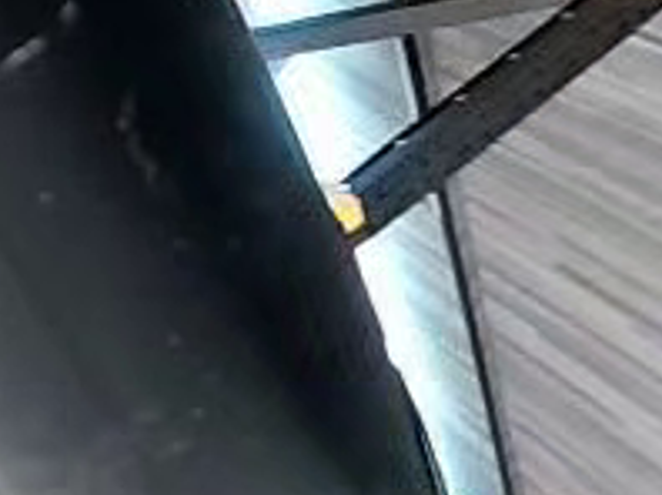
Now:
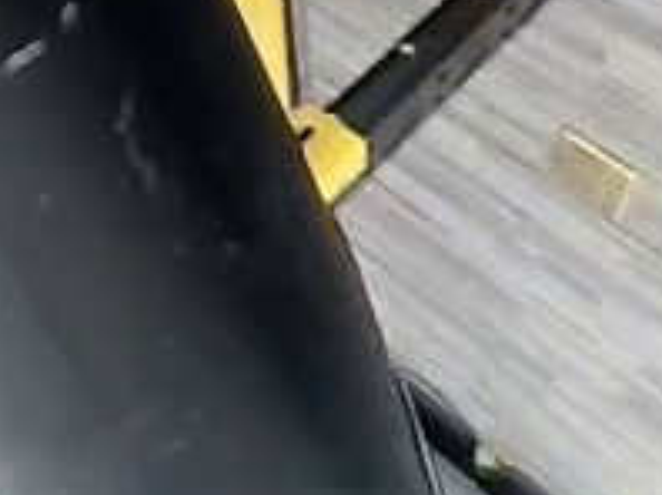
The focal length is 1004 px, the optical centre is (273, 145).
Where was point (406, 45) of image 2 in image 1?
[398, 143]
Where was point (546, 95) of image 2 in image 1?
out of view
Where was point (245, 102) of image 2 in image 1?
on the gripper
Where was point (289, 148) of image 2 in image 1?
on the gripper
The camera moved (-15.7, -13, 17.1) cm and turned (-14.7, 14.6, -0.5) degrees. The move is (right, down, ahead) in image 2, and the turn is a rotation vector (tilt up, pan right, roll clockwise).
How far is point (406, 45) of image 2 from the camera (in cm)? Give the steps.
Same point in image 1: (398, 143)
Lens distortion: small
Corrected for the turn = (398, 143) rotated by (14.7, -14.6, 0.5) degrees = (140, -122)
Disparity in x = 140 - 406 = -266 px
Pixels from centre = 140 - 273 = -133 px
Depth = (focal length × move right - pixels from centre × move ahead) / disparity = (1004 × (-15.7) - (-133) × 17.1) / (-266) = (-15762.8 - (-2274.3)) / (-266) = -13488.5 / (-266) = 50.7 cm
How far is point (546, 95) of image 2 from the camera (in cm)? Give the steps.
Same point in image 1: out of view, so can't triangulate
Depth by eye ≈ 121.8 cm
